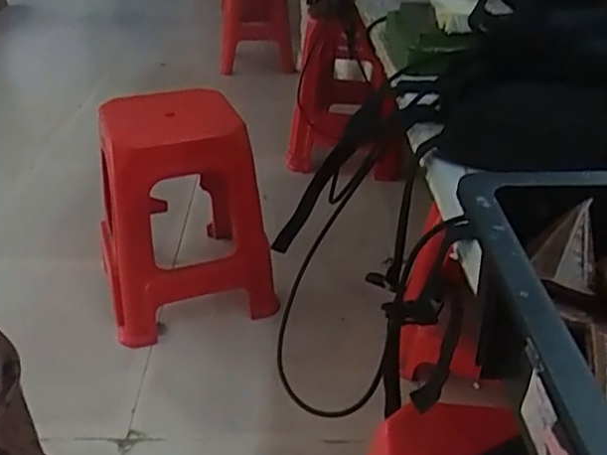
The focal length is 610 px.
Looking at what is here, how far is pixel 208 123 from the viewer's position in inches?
50.89

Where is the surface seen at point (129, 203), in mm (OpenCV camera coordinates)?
(-359, -50, 1255)

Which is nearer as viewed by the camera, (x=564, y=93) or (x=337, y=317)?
(x=564, y=93)

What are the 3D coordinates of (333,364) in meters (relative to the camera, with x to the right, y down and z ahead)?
(0.066, 0.306, 1.377)

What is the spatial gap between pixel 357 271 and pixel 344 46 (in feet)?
2.005

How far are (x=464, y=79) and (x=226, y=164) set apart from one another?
705 millimetres

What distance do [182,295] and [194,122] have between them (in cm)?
37.4

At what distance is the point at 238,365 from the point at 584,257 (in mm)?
1027

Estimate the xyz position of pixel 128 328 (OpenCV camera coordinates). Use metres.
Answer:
(-0.398, 0.229, 1.381)

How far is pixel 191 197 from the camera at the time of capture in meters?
1.591

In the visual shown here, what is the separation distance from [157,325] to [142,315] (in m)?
0.046

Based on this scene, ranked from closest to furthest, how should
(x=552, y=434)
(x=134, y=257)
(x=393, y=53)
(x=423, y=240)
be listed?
(x=552, y=434)
(x=423, y=240)
(x=393, y=53)
(x=134, y=257)

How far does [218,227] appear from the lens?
164.8 centimetres

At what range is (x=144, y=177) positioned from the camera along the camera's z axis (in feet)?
4.016

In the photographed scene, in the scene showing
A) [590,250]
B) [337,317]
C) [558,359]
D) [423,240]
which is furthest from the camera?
[337,317]

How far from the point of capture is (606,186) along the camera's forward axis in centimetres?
36.5

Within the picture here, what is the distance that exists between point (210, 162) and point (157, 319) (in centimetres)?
39.4

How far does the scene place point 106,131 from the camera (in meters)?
1.214

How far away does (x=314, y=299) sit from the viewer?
153.3 centimetres

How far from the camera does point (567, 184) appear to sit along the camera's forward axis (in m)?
0.371

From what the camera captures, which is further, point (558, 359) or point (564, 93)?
point (564, 93)

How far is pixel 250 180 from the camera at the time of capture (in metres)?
1.324
